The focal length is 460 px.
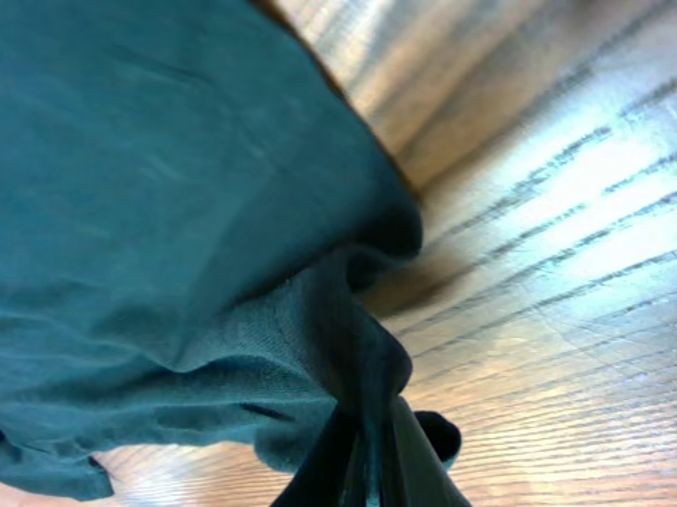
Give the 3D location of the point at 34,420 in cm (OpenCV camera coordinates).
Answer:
(-20.0, 11.0, 31.5)

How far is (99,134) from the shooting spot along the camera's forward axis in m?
0.113

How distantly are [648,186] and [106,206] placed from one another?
133 millimetres

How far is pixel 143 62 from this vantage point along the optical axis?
95 millimetres

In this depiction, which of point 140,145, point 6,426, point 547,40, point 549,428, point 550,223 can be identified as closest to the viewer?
point 547,40

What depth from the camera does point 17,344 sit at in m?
0.221

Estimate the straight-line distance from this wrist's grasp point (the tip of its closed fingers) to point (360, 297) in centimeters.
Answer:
3.8

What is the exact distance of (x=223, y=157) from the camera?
10.6 centimetres

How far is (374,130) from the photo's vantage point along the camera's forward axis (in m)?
0.088

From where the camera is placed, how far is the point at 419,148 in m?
0.088

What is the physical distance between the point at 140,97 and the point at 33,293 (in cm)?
12.2

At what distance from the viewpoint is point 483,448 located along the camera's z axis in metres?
0.162

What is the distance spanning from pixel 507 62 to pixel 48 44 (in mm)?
92

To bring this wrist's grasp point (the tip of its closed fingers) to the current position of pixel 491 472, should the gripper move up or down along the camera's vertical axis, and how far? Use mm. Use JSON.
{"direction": "down", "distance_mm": 51}

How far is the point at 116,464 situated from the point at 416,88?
0.401 metres

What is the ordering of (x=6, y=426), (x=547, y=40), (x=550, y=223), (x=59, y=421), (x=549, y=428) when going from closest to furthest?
(x=547, y=40), (x=550, y=223), (x=549, y=428), (x=59, y=421), (x=6, y=426)

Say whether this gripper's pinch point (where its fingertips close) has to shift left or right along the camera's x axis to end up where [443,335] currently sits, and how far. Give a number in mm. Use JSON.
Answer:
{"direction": "right", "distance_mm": 22}

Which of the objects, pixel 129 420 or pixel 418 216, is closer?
pixel 418 216

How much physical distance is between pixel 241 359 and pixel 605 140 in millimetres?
133

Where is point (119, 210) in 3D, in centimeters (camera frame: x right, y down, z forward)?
(-6.1, -1.2, 13.3)

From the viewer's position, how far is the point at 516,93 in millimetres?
74

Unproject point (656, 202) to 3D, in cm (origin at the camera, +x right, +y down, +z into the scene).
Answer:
(5.7, -0.9, 7.8)

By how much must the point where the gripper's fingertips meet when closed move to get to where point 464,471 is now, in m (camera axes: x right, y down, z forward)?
(0.044, 0.053, 0.086)

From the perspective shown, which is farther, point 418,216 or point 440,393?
point 440,393

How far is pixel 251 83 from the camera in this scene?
0.296ft

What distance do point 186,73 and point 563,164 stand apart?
0.245 ft

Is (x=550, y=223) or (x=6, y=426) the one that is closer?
(x=550, y=223)
